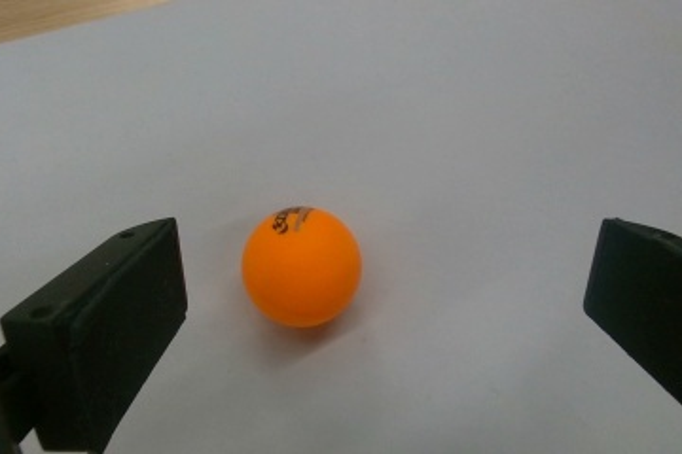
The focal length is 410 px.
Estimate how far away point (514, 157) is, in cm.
20.3
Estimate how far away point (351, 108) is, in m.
0.21
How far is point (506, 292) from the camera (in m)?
0.17
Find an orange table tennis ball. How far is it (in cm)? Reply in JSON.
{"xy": [300, 267], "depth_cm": 12.4}
